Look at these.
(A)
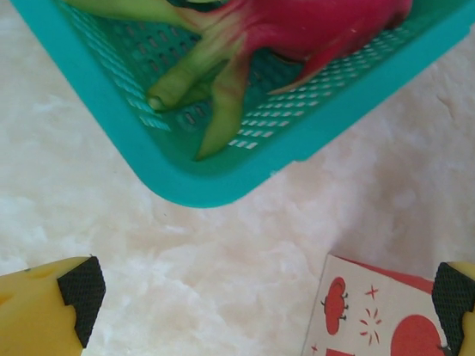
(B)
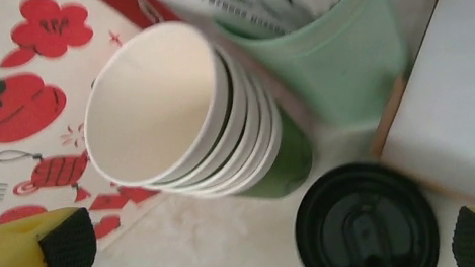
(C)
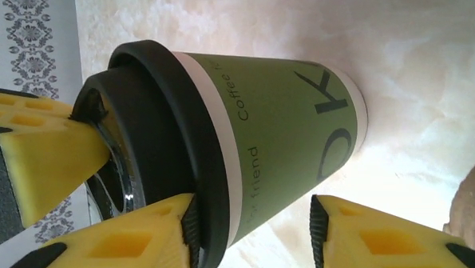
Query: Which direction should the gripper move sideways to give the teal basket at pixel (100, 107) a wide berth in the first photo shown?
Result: right
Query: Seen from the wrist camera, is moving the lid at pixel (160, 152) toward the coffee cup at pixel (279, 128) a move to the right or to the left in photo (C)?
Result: right
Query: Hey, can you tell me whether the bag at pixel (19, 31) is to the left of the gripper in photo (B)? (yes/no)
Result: yes
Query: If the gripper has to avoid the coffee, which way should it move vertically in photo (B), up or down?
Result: up
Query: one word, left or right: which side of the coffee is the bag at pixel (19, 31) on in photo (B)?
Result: left
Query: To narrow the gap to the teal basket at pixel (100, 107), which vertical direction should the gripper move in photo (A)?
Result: up
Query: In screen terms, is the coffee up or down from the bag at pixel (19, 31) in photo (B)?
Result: down
